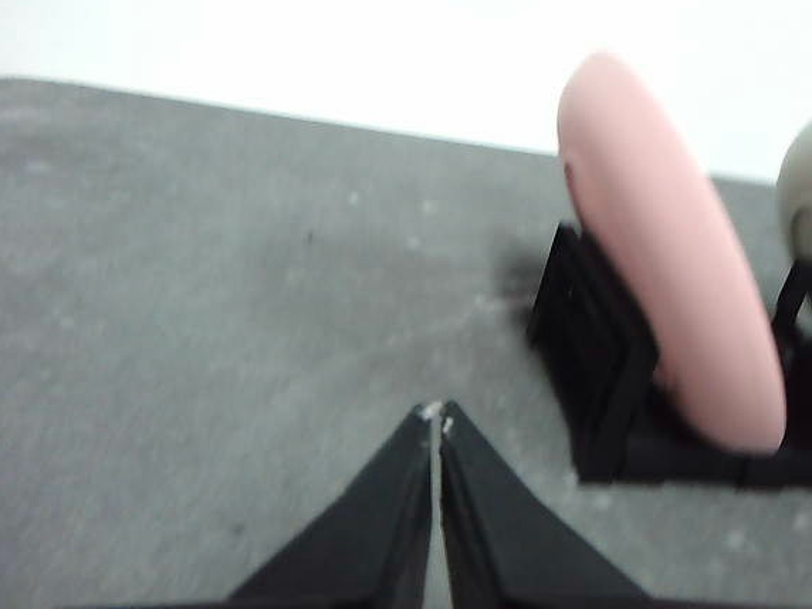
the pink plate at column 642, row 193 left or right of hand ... right
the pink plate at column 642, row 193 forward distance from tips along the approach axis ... 13.5cm
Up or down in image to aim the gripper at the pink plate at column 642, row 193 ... up
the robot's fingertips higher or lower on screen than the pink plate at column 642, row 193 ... lower
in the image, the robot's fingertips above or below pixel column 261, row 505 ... above
